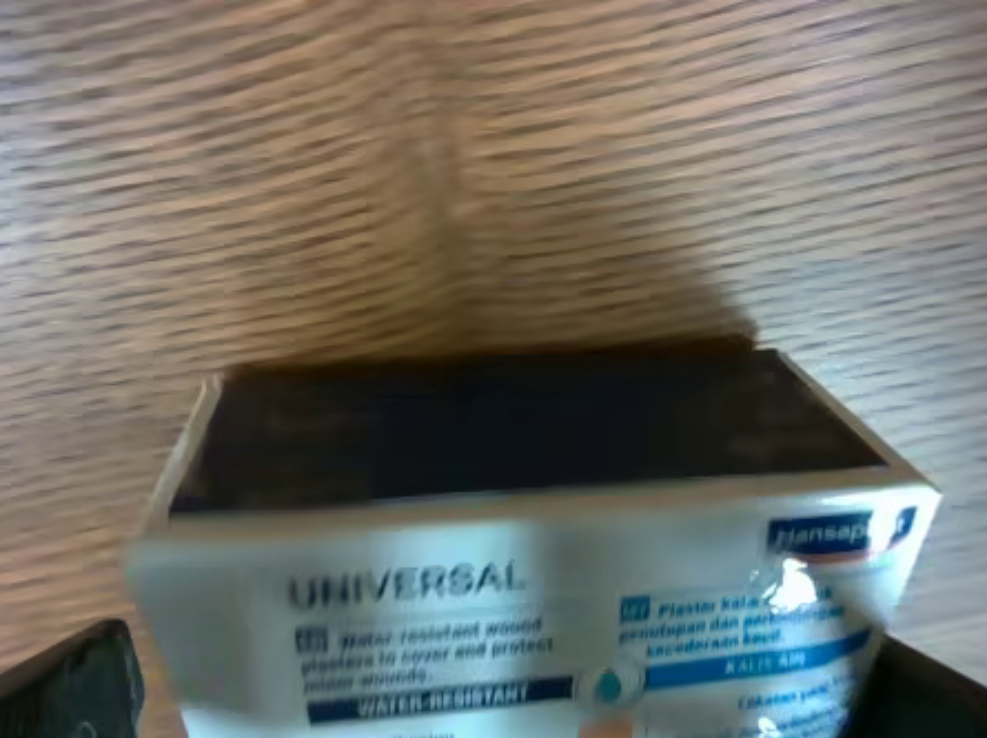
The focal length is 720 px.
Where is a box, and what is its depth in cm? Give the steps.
Location: (531, 533)
Endpoints: (127, 569), (912, 569)
Apparent size = 912 - 127 = 785 px
True size ≈ 7.6 cm
Depth = focal length * true size / apparent size = 720 * 7.6 / 785 = 7.0 cm
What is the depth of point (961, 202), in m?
0.098
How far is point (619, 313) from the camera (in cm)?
9.9
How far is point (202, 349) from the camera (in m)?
0.093
